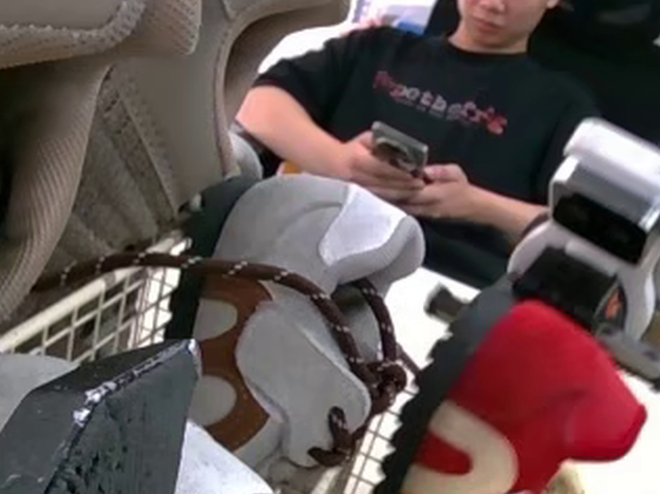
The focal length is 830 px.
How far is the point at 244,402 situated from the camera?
0.777 ft

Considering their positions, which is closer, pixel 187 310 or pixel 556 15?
pixel 187 310

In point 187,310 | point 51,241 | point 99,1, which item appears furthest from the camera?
point 187,310

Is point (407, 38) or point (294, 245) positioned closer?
point (294, 245)

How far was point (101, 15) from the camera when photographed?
127 millimetres

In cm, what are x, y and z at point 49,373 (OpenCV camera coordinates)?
(-4.7, 2.2, 14.4)

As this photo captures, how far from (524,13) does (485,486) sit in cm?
116.7

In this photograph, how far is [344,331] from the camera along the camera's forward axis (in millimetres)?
237

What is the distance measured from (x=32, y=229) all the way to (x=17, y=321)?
4.6cm

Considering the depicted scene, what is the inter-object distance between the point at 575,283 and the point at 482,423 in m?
0.095

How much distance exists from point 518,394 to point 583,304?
81mm

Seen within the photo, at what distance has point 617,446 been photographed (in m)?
0.232

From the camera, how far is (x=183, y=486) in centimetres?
13.0

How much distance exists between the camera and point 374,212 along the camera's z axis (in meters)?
0.249

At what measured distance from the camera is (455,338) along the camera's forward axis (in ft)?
0.808

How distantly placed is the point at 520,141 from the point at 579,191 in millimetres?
983

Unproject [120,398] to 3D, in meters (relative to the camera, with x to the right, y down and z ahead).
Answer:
(-0.020, 0.014, 0.079)

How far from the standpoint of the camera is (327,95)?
1346 millimetres

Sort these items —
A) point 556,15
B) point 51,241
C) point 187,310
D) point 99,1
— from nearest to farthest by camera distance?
point 99,1 < point 51,241 < point 187,310 < point 556,15

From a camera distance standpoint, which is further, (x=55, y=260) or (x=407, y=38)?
(x=407, y=38)

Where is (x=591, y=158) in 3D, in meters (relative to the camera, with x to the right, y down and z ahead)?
(0.099, -0.034, 0.309)

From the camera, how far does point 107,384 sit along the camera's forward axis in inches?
3.07

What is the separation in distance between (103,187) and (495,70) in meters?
1.160
